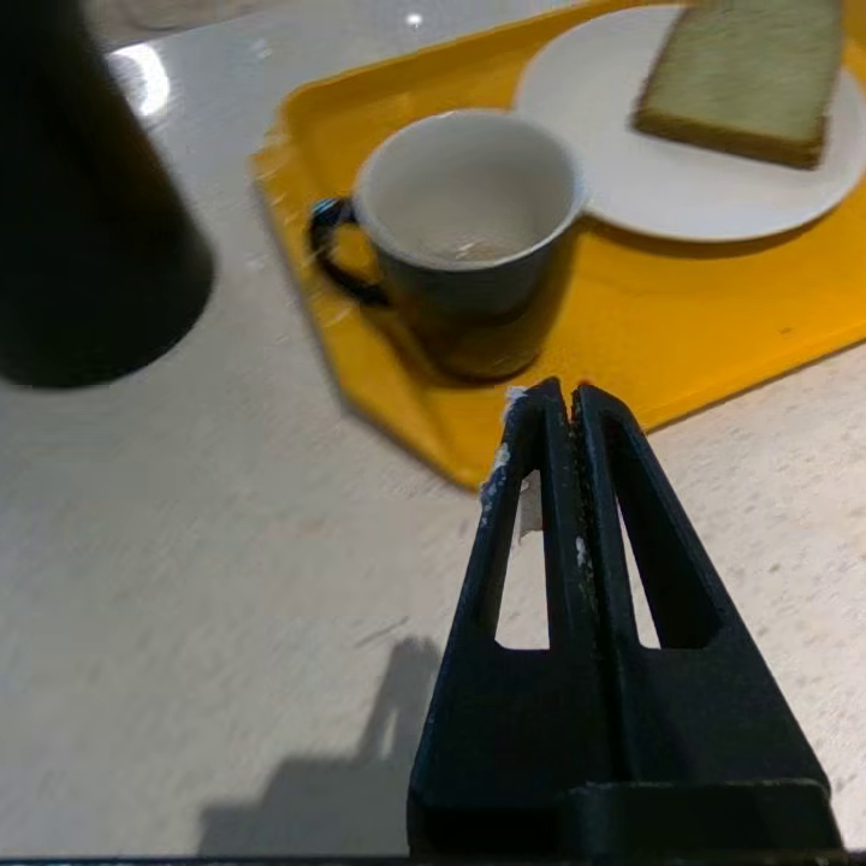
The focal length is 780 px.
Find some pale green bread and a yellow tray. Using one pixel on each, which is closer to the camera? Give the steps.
Pale green bread: at (748, 73), depth ≈ 46.9 cm
Yellow tray: at (807, 301), depth ≈ 41.4 cm
Compare the depths: 41.4 < 46.9
Answer: yellow tray
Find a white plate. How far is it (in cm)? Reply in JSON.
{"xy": [687, 205], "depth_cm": 43.9}
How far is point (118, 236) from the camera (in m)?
0.344
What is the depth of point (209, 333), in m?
0.406
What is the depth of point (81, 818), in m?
0.288
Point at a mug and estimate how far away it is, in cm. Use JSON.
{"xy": [464, 229], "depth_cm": 38.5}
